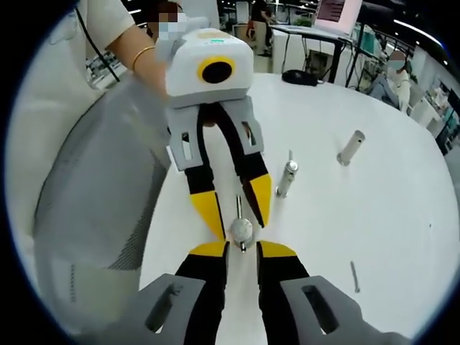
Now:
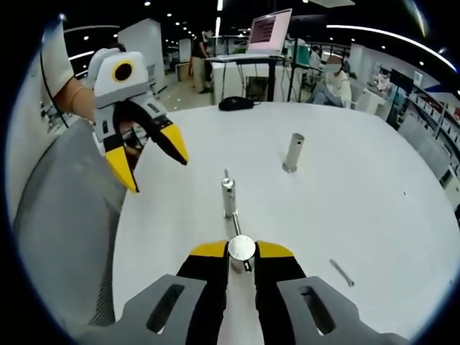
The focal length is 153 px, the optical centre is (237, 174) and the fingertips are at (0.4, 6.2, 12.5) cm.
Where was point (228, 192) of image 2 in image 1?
[289, 174]
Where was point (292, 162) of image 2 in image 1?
[347, 156]
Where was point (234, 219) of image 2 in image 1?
[284, 198]
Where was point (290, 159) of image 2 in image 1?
[346, 153]
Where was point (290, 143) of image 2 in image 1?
[351, 138]
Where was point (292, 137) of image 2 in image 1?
[354, 133]
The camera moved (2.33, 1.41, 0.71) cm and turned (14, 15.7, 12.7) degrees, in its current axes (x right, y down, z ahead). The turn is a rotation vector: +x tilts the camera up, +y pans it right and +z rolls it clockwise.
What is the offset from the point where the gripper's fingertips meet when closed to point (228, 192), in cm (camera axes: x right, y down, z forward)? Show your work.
Match in image 1: (289, 174)
Lens distortion: too large to triangulate
Depth by eye ~ 14.7 cm
Right of the camera = (x - centre x) * depth / focal length = (228 - 237) * 14.7 / 153 = -0.9 cm
Down from the camera = (y - centre y) * depth / focal length = (192 - 174) * 14.7 / 153 = 1.7 cm
Offset = (right, down, depth) - fingertips = (-0.9, 1.7, 14.7) - (0.4, 6.2, 12.5) = (-1.3, -4.5, 2.2) cm
Between the fingers? no
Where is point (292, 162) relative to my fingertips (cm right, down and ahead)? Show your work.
Match in image 1: (347, 156)
Lens distortion: too large to triangulate
Depth by eye ~ 23.5 cm
Right of the camera ~ 8.8 cm
Down from the camera ~ -2.0 cm
Offset = (right, down, depth) - fingertips = (8.8, -2.0, 23.5) - (0.4, 6.2, 12.5) = (8.4, -8.2, 11.0) cm
Between the fingers? no
